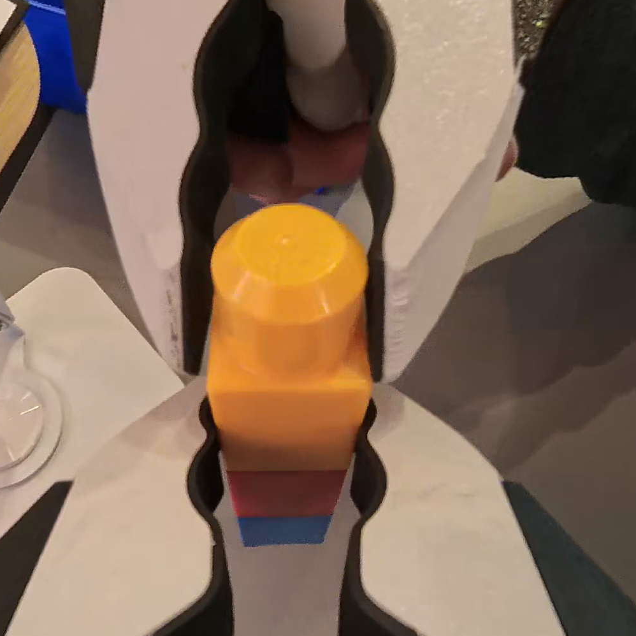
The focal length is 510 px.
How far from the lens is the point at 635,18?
260mm

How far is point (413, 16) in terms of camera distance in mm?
104

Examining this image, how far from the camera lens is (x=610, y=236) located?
400mm

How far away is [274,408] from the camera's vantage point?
9.7 centimetres

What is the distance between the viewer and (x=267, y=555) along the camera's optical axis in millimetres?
294

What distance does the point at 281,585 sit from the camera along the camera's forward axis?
0.937 feet

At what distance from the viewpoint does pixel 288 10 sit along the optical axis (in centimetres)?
14.1

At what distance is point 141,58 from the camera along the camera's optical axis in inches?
4.22

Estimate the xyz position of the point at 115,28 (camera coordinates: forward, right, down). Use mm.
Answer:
(109, -39, -52)

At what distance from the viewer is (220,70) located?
4.47 inches
